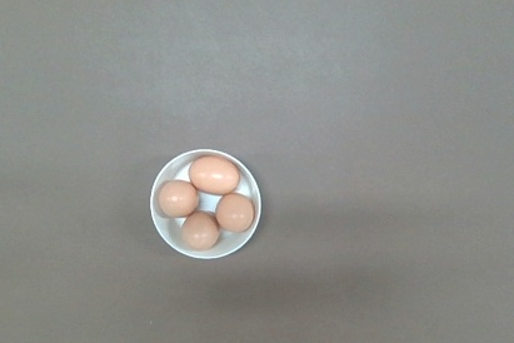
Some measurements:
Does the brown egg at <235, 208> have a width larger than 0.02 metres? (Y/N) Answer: Y.
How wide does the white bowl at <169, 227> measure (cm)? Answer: About 12 centimetres across.
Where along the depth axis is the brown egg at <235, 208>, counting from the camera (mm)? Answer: It's 517 millimetres away.
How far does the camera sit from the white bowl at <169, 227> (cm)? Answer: Approximately 54 centimetres.
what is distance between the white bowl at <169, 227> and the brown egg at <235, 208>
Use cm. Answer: My estimate is 8 centimetres.
